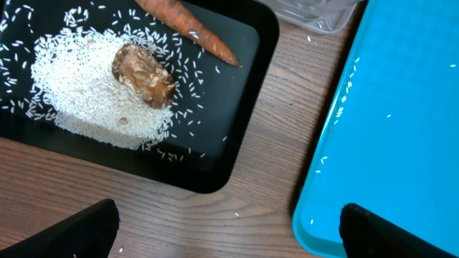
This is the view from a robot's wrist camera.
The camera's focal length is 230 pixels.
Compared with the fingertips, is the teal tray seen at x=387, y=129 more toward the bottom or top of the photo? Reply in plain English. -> The teal tray seen at x=387, y=129 is closer to the top edge than the fingertips.
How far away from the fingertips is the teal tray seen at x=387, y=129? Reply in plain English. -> I estimate 10.3 inches.
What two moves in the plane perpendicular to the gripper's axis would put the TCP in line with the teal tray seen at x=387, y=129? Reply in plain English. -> It's 7.4 inches to the right and 1.9 inches down.
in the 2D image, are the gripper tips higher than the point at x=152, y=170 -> No.
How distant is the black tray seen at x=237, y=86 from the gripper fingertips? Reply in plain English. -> Something like 7.0 inches.
